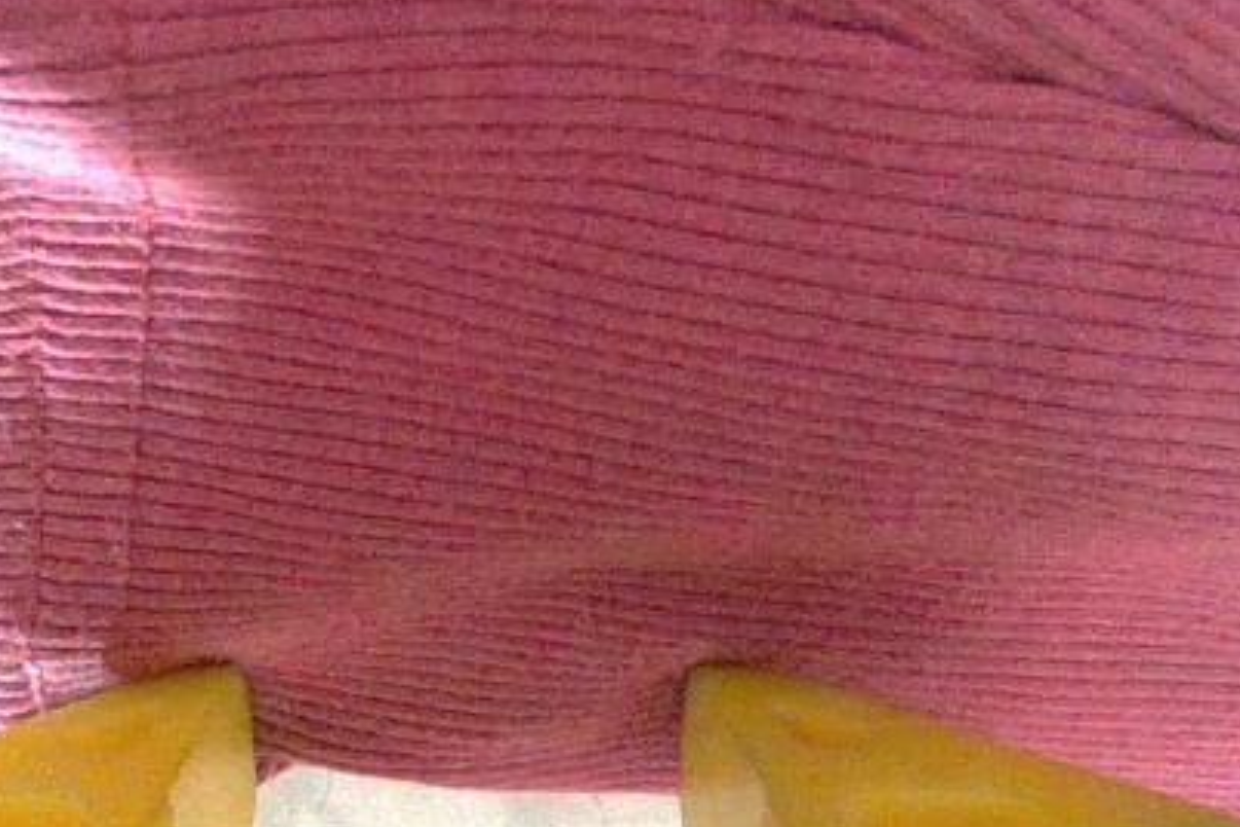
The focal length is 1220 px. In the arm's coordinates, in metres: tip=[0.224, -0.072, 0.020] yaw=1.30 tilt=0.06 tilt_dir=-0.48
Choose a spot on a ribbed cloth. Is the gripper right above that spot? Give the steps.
Ribbed cloth: at (553, 121)
Spot straight below the gripper: (467, 729)
Error right in the picture ≈ 0.006 m
Error up in the picture ≈ 0.050 m
Picture right, in the arm's axes = (cos(yaw), sin(yaw)) = (cos(1.30), sin(1.30)) = (0.267, 0.964)
Picture up, in the arm's axes = (-sin(yaw), cos(yaw)) = (-0.964, 0.267)
Move = error right × picture right + error up × picture up = 0.006 × (0.267, 0.964) + 0.050 × (-0.964, 0.267) = (-0.047, 0.019) m
Goal = tip + move = (0.224, -0.072) + (-0.047, 0.019) = (0.177, -0.053) m
Length of the move = √((-0.047)² + 0.019²) = 0.051 m
Lined up (within 0.02 m)? 0.051 ≥ 0.02, so no
